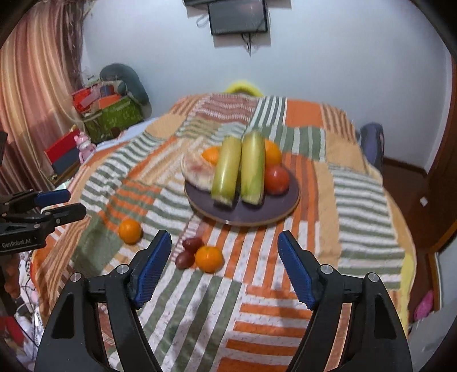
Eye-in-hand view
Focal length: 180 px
Width-wise, the small orange @ x=209, y=259 comes in at 3.5 cm.
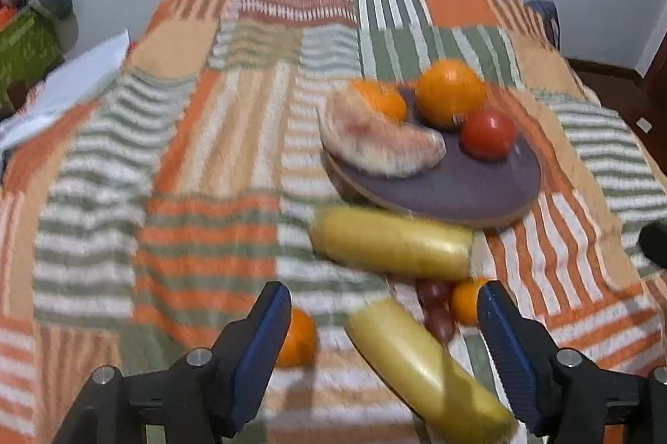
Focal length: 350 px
Width-wise, the red tomato @ x=488, y=134 comes in at 5.0 cm.
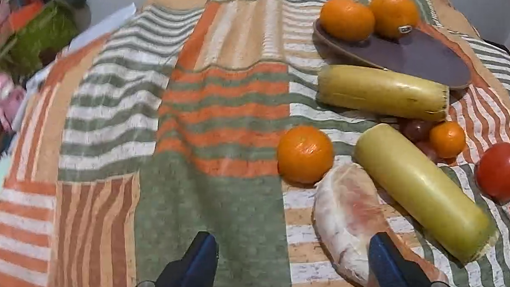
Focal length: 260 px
Width-wise, the loose orange @ x=306, y=154 comes in at 3.5 cm.
